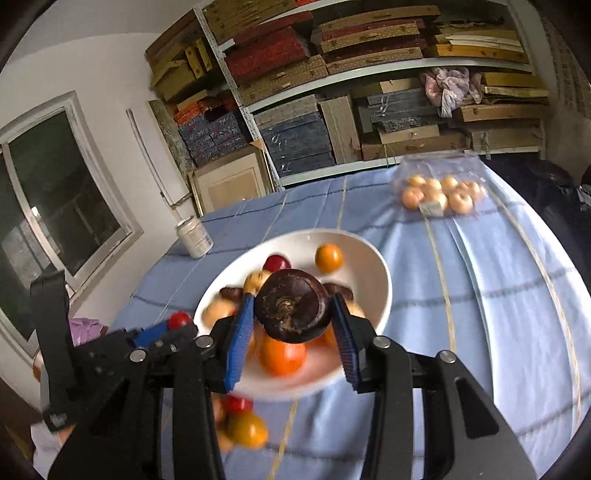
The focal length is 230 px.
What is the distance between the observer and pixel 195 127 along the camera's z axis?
1.407 metres

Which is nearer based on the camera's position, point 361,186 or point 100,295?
point 361,186

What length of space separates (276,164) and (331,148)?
0.368 meters

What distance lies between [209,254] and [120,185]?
114.1 cm

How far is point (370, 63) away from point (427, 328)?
1215 mm

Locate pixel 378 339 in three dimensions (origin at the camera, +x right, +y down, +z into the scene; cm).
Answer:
(3.2, 3.5, 7.4)

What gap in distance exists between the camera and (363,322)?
0.088 metres

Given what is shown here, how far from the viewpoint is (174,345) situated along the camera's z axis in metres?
0.165

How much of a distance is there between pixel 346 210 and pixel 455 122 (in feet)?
3.402

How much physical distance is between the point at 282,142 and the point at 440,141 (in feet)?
3.070

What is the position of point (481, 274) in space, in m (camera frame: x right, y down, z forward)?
(0.230, 0.038, 0.204)

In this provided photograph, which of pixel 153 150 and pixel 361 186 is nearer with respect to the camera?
pixel 361 186

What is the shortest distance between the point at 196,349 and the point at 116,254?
1450mm

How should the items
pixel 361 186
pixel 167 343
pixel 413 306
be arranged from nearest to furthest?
pixel 167 343, pixel 413 306, pixel 361 186

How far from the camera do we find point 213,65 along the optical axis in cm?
108.2

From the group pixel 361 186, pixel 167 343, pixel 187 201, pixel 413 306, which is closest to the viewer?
pixel 167 343

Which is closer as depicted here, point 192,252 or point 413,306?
point 413,306

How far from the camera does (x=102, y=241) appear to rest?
41.84 inches

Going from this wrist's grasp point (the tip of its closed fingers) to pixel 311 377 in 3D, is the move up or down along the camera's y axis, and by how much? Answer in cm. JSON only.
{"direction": "down", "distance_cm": 8.9}

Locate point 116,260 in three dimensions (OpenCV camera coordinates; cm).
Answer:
(-104.8, 10.1, 105.8)

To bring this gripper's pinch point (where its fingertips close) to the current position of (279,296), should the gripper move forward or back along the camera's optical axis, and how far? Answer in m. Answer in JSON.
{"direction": "back", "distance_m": 0.022}

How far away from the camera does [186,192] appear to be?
1.555m

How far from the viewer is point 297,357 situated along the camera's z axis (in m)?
0.186

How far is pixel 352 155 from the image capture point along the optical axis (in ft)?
4.046

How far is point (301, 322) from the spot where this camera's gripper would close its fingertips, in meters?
0.029

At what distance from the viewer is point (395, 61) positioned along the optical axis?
2.571ft

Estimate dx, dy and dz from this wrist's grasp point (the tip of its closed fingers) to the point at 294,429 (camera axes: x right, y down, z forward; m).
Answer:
(0.001, 0.138, 0.031)
